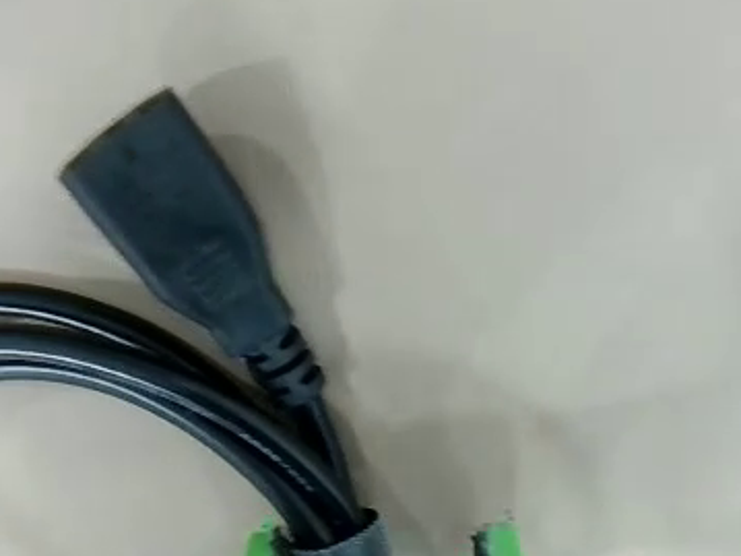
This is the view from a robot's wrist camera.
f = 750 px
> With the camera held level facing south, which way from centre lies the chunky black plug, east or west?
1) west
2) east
2)
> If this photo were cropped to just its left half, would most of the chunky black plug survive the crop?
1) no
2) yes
2)
